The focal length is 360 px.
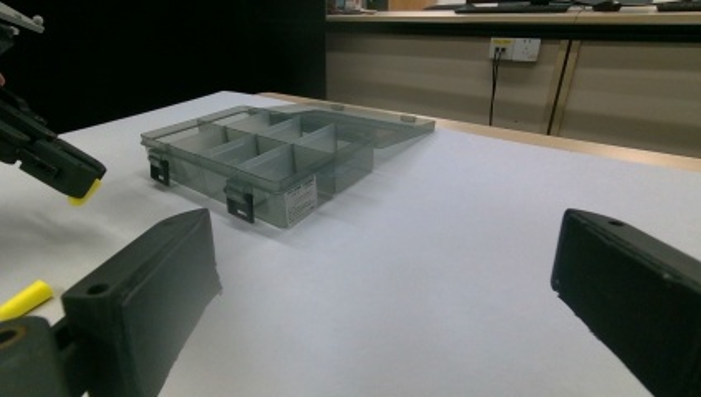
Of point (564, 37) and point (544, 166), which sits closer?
point (544, 166)

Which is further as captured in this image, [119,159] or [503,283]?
[119,159]

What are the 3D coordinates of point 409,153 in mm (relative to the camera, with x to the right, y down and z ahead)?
(64, -49, 393)

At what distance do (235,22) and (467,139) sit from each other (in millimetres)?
913

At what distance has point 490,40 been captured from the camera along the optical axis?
1357mm

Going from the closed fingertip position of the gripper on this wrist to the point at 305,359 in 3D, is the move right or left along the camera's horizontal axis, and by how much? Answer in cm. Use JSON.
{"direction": "left", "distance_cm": 3.1}

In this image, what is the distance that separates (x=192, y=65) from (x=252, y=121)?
0.72 m

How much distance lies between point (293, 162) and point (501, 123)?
136.5 cm

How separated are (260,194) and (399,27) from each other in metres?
1.47

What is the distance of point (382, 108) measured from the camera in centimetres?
172.9

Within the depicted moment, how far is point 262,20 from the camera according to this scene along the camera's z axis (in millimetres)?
1135

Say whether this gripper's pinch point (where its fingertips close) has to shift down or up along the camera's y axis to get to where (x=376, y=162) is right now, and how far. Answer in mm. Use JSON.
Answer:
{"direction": "up", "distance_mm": 43}

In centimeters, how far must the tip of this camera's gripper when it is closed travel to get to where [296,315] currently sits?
11.2

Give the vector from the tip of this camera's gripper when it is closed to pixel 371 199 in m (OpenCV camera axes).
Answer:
(0.009, -0.005, 0.197)

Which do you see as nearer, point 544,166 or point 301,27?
point 544,166

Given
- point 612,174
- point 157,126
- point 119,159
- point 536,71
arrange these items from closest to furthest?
1. point 612,174
2. point 119,159
3. point 157,126
4. point 536,71

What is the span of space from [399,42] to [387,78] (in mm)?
167

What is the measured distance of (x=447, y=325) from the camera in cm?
19.0

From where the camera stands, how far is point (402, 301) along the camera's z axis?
0.21 metres

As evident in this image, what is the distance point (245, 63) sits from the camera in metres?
1.12

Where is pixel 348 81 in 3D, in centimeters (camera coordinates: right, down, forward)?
(-1.0, -57.0, 176.4)

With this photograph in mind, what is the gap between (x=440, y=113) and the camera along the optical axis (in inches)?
62.46

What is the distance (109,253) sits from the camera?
0.833ft

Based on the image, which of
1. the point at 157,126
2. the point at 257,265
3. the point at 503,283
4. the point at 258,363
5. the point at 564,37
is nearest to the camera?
the point at 258,363

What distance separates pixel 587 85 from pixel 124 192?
4.804 ft

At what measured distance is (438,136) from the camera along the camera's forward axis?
1.408ft

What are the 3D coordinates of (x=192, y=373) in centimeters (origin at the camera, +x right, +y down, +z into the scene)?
(-7.5, 8.4, 17.0)
